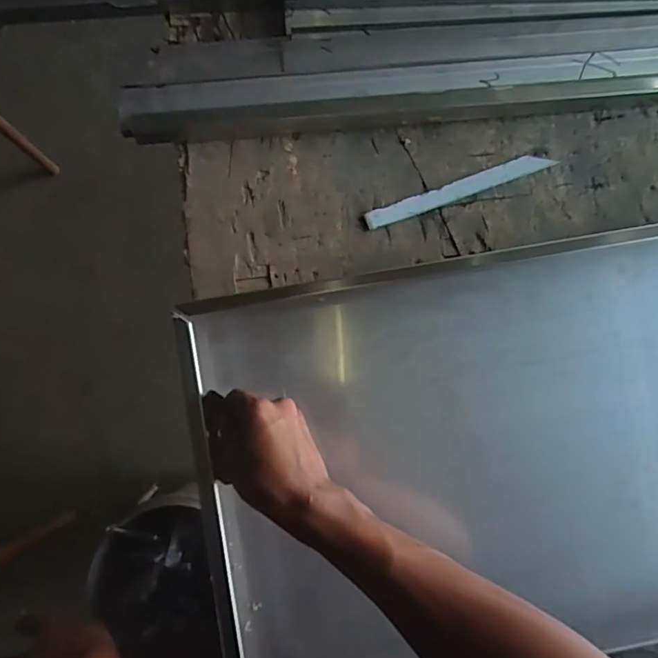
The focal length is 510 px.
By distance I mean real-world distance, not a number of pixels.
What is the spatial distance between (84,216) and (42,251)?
15.1 cm

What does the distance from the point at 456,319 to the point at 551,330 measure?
0.101 meters

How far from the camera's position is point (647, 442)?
50.5cm

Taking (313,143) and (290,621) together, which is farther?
(313,143)

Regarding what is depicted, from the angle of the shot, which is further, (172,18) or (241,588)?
(172,18)

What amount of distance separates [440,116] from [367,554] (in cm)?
45.4

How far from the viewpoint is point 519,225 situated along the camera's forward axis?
0.552m

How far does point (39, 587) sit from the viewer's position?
121.8 centimetres

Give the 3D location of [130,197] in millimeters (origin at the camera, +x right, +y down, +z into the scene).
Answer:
(-560, -369, 1429)

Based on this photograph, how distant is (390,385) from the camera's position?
53.1 cm

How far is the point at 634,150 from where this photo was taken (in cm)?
56.3

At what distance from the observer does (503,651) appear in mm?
301

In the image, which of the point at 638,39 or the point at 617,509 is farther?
the point at 638,39

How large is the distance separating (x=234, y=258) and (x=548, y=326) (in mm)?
336

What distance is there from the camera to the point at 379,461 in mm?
526

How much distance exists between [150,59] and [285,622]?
58.8 cm

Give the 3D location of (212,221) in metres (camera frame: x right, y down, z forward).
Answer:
(-0.123, -0.113, 0.535)

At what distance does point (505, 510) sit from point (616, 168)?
391 millimetres

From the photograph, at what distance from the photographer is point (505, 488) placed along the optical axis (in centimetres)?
50.5

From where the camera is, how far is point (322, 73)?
537 mm

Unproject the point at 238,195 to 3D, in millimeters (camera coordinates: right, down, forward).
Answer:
(-96, -142, 541)
